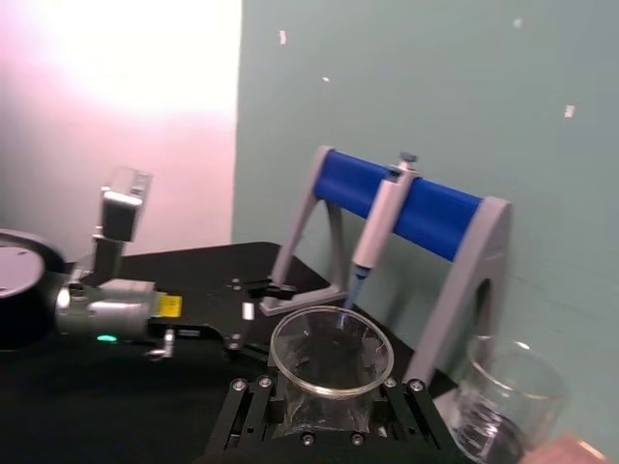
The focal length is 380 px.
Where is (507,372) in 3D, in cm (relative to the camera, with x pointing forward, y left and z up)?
(41.1, -21.8, -15.3)

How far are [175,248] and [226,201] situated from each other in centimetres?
20.2

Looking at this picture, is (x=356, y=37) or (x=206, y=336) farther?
(x=356, y=37)

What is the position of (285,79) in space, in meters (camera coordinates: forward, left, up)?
(0.818, 0.046, 0.329)

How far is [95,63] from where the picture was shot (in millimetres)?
845

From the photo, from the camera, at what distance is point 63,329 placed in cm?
33.4

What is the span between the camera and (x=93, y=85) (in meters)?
0.86

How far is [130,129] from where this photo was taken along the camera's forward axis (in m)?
0.93

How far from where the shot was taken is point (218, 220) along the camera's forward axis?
114.4 cm

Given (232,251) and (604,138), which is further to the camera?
(232,251)

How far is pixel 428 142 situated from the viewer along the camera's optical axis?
20.51 inches

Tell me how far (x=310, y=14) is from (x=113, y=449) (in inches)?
29.38

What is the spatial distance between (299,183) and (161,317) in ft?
1.67

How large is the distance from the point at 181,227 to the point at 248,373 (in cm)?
69.9

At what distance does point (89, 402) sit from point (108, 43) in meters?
0.77

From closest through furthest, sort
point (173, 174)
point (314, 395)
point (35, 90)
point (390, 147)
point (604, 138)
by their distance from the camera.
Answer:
point (314, 395) → point (604, 138) → point (390, 147) → point (35, 90) → point (173, 174)

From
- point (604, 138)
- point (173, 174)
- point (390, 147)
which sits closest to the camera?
point (604, 138)

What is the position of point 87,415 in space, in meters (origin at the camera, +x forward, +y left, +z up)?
(0.396, 0.230, -0.192)

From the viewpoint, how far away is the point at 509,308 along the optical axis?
44.6cm

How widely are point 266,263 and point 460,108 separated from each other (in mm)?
474

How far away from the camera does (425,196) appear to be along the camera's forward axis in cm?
41.7

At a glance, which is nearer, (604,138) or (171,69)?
(604,138)

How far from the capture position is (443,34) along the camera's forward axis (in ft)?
1.59
